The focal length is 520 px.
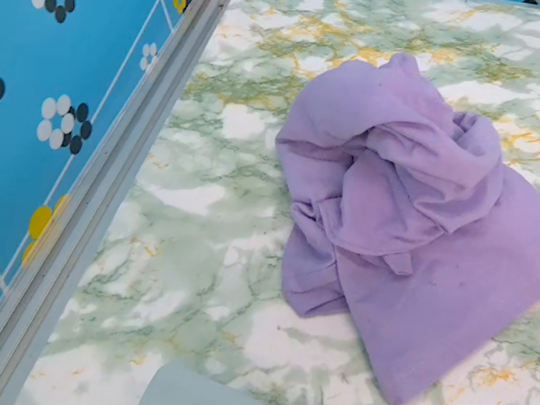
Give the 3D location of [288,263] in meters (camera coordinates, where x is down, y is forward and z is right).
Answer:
(0.042, 0.411, 0.019)

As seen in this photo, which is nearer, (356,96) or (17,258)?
(356,96)

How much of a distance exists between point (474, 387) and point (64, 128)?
40.5 cm

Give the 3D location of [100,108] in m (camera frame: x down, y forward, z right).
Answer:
(-0.092, 0.560, -0.163)

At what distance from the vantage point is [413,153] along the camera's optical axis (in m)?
0.31

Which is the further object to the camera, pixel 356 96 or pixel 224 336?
pixel 224 336

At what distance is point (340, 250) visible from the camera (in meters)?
0.38

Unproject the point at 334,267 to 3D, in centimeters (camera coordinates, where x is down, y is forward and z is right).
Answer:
(4.3, 38.5, 5.1)

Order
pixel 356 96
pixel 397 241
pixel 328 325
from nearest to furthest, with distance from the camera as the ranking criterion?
pixel 356 96 → pixel 397 241 → pixel 328 325

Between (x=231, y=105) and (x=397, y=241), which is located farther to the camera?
(x=231, y=105)

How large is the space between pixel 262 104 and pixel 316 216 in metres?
0.16

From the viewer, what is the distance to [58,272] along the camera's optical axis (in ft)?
1.51

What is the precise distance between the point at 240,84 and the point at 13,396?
29.9cm

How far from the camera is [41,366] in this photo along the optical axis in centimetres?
40.7

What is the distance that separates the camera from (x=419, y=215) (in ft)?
1.17

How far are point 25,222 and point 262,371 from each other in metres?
0.25

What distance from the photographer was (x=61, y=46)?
1.602 ft

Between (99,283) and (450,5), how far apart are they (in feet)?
1.49

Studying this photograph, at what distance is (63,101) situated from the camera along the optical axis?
1.663ft

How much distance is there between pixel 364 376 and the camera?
1.226 feet

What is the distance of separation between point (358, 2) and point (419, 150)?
338mm

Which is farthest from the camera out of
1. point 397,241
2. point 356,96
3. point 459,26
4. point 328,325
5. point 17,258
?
point 459,26

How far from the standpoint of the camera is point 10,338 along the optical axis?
447mm
